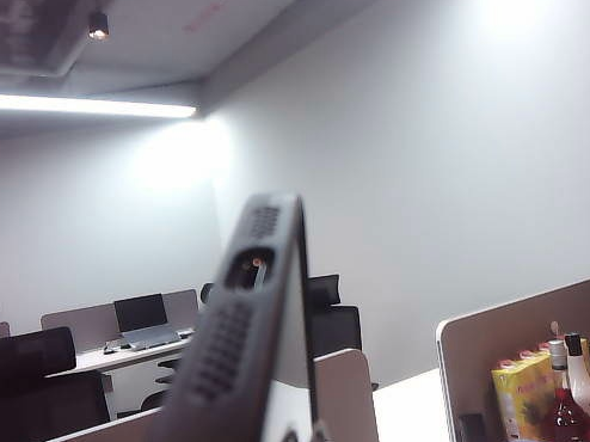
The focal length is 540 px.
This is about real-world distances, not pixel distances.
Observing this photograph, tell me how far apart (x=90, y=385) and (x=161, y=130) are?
3.58 metres

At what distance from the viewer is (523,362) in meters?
1.12

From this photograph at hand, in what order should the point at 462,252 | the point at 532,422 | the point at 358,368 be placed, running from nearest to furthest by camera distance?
the point at 358,368 → the point at 532,422 → the point at 462,252

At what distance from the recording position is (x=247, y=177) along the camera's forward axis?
4691 mm

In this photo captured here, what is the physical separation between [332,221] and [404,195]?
28.56 inches

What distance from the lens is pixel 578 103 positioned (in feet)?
7.36

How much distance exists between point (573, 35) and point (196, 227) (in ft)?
12.18

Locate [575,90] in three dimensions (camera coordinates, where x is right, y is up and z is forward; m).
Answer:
(1.189, 0.556, 2.251)

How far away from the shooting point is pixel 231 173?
494.0 centimetres

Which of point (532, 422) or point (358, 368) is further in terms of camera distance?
point (532, 422)

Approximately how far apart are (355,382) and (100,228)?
426.4 cm

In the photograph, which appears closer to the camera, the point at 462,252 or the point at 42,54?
the point at 462,252

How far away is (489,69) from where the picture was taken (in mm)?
2600

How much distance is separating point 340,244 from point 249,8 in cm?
179.2

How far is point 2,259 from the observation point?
14.716ft

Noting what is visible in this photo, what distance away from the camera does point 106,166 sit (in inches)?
193.81

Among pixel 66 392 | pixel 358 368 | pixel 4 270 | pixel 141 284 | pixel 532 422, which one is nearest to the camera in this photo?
pixel 358 368

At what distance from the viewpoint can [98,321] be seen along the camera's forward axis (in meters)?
4.06

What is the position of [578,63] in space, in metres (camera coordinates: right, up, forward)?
(1.194, 0.662, 2.234)

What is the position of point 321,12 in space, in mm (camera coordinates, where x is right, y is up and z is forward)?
(182, 1386, 3656)

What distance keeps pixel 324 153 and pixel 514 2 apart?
1.61m

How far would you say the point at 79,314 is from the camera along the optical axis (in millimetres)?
3996
